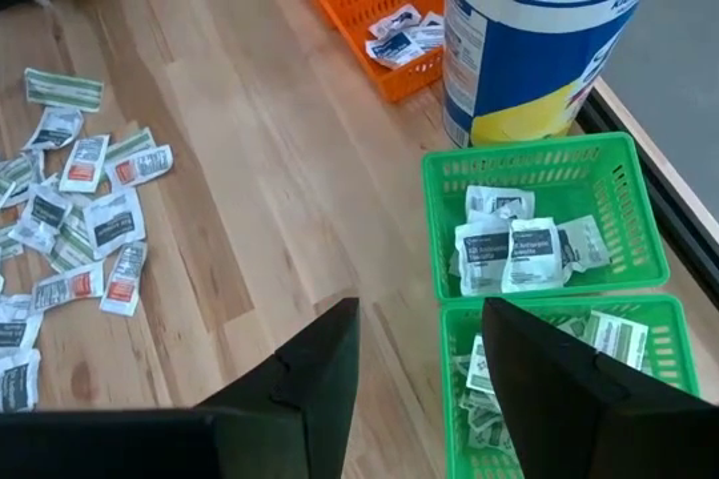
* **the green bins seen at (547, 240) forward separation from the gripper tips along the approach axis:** 210 mm
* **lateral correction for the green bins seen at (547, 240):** Right
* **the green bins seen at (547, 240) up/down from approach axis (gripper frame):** Down: 61 mm
